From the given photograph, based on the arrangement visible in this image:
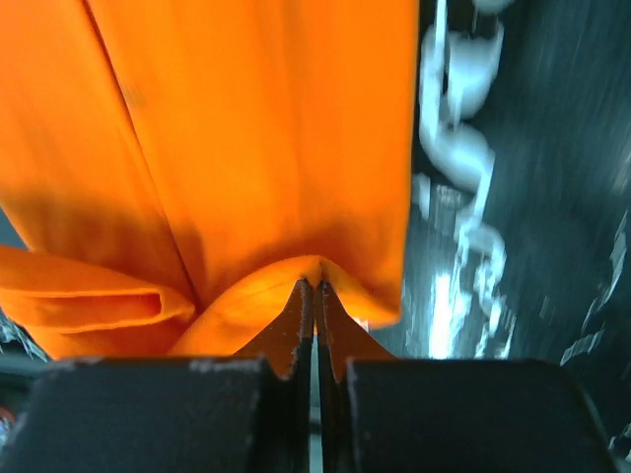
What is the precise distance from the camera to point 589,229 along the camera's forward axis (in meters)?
0.138

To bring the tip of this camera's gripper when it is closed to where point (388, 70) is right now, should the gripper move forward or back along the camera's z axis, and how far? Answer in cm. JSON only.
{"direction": "back", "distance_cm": 2.7}

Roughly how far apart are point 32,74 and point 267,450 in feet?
0.600

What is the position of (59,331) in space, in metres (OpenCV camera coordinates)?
(-0.116, 0.040, 0.170)

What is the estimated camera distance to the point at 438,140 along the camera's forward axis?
134 millimetres

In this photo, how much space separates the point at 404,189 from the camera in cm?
14.3

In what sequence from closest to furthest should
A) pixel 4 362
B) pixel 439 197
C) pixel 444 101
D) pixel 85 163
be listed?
pixel 444 101
pixel 439 197
pixel 85 163
pixel 4 362

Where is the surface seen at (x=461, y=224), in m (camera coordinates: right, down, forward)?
(0.056, -0.006, 0.150)

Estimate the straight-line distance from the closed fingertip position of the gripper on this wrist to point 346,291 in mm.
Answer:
14

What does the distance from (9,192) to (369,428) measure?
0.777 ft

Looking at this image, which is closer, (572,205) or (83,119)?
(572,205)

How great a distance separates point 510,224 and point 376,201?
5.1 centimetres

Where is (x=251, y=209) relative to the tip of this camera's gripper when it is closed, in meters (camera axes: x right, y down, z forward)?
(-0.027, -0.033, 0.015)

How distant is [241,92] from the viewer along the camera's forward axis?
13.8cm

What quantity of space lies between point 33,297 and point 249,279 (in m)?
0.097

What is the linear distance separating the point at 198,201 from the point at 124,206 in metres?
0.043

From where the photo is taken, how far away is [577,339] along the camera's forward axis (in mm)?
168

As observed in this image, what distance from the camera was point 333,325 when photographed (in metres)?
0.100

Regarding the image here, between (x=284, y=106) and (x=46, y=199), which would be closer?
(x=284, y=106)

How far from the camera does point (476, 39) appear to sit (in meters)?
0.114

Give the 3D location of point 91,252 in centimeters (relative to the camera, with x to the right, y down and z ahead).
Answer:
(-11.9, 0.6, 20.0)

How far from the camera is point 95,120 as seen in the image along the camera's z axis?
0.161 metres

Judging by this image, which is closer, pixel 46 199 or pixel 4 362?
pixel 46 199

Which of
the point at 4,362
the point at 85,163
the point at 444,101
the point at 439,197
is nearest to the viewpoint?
the point at 444,101

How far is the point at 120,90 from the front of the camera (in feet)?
0.494

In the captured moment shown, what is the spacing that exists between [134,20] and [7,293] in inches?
5.01

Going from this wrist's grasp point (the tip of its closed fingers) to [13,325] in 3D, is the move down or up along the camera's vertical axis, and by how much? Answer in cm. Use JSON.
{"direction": "down", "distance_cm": 4.7}
